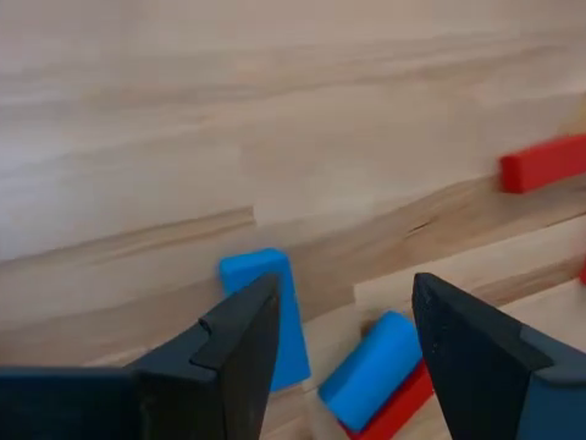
Between the blue block @ (289, 346) and the spot at pixel (314, 389), the one lying at greater depth is the spot at pixel (314, 389).
The distance between the camera and the red bar @ (391, 403) comes out to 21 centimeters.
Measured point to point, the red bar @ (391, 403) and the blue block @ (289, 346) are 7 centimeters apart.
The spot at pixel (431, 177) appears at a camera distance of 23 centimeters.
The spot at pixel (580, 301) is at a depth of 28 centimeters.
The spot at pixel (215, 136) has a depth from the camera of 20 centimeters.
As the crow flies, the spot at pixel (215, 136) to the spot at pixel (314, 389) is 15 centimeters.
The segment joining the spot at pixel (580, 301) and the spot at pixel (57, 289) has a length of 33 centimeters.
